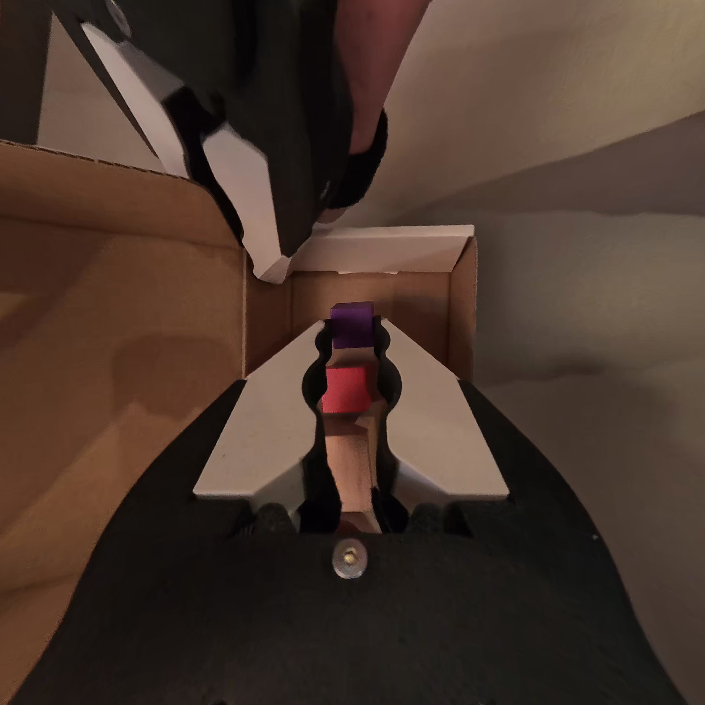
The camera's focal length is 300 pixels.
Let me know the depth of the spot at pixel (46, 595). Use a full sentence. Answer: In camera coordinates, the spot at pixel (46, 595) has a depth of 0.116 metres.
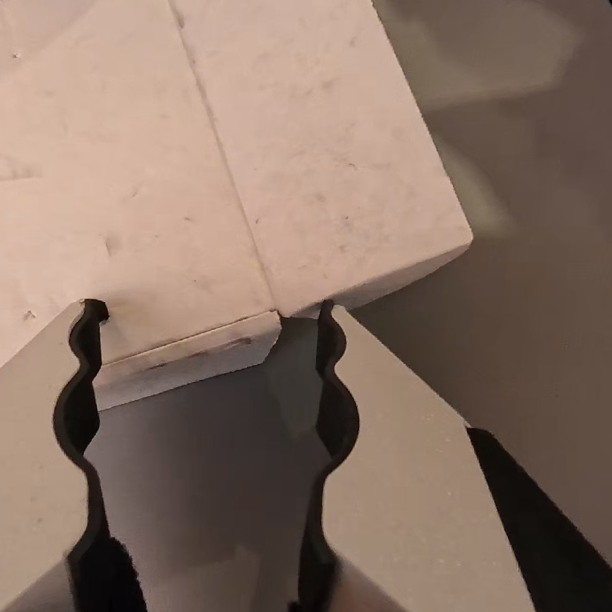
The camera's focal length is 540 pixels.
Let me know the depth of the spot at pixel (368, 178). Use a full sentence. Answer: In camera coordinates, the spot at pixel (368, 178) has a depth of 0.150 metres.
